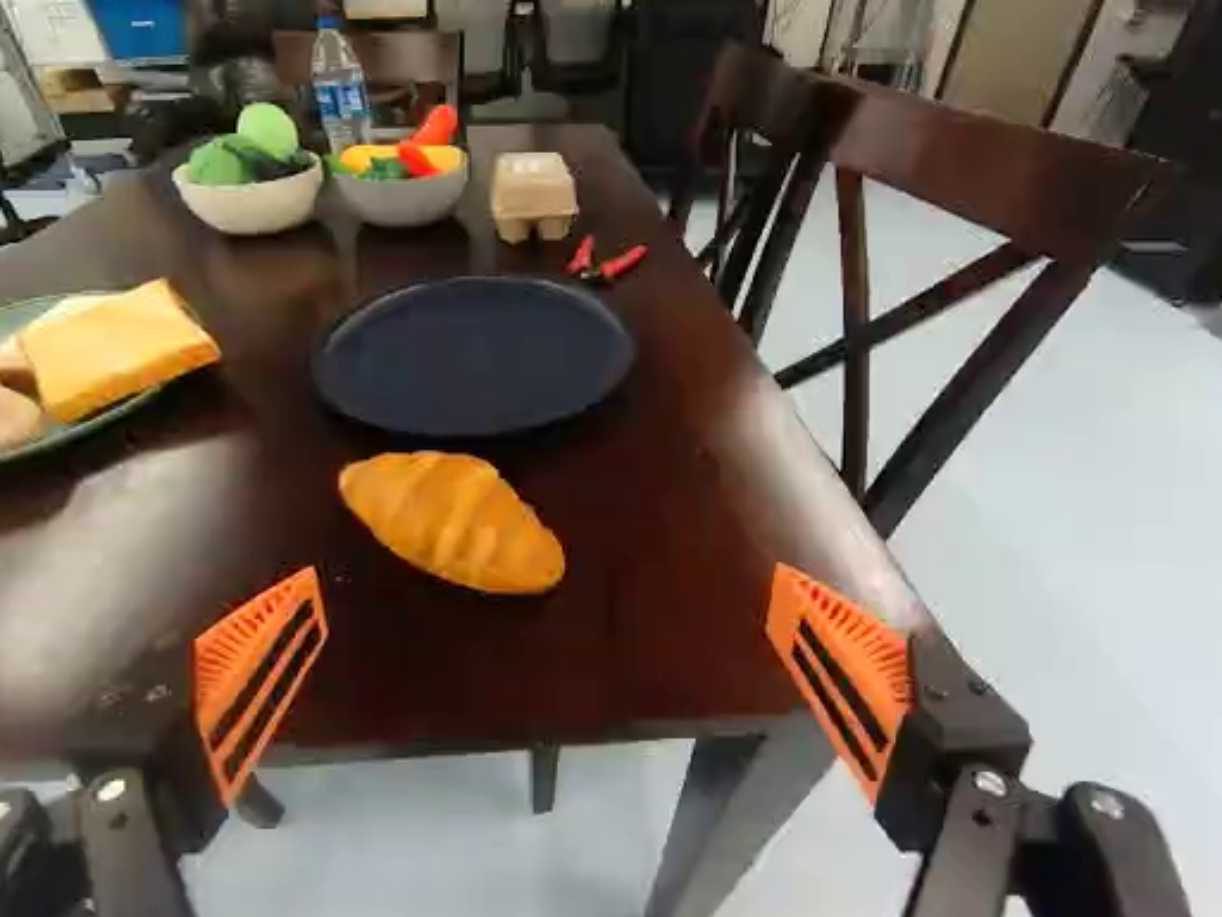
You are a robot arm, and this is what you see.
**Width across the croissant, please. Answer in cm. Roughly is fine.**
6

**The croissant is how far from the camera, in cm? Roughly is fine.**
28

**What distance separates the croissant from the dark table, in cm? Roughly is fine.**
13

